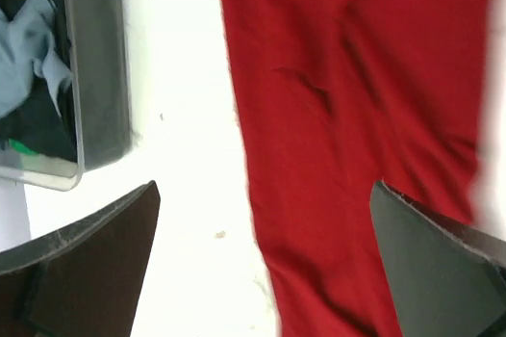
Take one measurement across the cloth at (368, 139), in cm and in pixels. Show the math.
True span: about 20.5 cm
Edges: (243, 139), (476, 139)
Span in the image = 476 - 243 = 233 px
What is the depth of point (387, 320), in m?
0.295
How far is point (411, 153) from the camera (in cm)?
28.2
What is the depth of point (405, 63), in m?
0.280
